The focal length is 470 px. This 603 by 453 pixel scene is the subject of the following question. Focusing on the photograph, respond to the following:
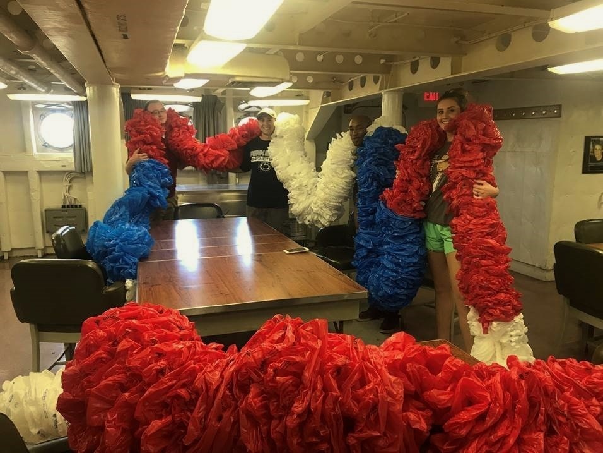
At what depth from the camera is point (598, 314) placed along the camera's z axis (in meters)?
2.81

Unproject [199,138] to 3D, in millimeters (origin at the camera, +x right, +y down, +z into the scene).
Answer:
(-1542, -1327, 7176)

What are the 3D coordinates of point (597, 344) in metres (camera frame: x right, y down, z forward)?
(2.11, 0.84, 3.39)

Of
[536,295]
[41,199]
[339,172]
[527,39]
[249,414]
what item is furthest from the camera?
[41,199]

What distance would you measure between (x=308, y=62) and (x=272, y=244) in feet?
6.58

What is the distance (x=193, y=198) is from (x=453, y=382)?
18.1ft

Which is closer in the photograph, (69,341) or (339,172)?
(69,341)

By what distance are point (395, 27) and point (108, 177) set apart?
236 cm

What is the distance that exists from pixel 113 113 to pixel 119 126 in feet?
0.35

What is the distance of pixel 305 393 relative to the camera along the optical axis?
0.85 metres

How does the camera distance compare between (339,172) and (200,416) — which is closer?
(200,416)

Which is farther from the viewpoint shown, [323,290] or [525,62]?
[525,62]

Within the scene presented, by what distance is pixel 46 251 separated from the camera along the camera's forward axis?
274 inches

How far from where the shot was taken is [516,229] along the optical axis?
5.62 metres

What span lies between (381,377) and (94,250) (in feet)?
7.71

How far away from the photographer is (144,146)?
351 cm

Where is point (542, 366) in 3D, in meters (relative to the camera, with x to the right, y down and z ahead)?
(0.51, 0.30, 1.00)

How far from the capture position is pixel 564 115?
5.06 metres

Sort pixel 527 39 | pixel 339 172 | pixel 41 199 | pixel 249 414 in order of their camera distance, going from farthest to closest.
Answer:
pixel 41 199
pixel 339 172
pixel 527 39
pixel 249 414

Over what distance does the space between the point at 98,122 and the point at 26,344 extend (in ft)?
5.79

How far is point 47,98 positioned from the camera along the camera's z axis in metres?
5.72

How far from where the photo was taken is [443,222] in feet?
9.23

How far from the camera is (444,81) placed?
388cm
